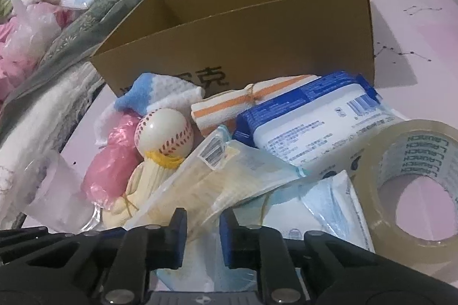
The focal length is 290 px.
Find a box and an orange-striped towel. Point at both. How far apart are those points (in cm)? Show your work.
Box: at (288, 12), depth ~ 22.4 cm
Orange-striped towel: at (221, 108), depth ~ 25.8 cm
Offset across the image ~ 10.3 cm
Depth offset = 25.8 - 22.4 = 3.4 cm
Total distance = sqrt(offset across the image**2 + depth offset**2) = sqrt(10.3**2 + 3.4**2) = 10.8 cm
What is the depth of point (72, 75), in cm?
48.8
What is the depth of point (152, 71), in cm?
31.8
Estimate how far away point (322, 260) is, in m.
0.071
